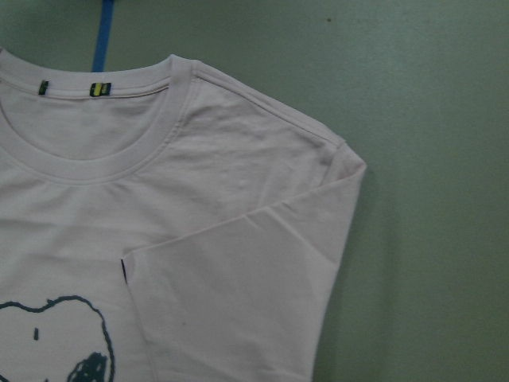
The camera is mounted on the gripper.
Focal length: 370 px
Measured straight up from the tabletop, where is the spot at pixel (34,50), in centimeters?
~0.0 cm
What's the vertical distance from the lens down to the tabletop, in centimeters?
~27.6 cm
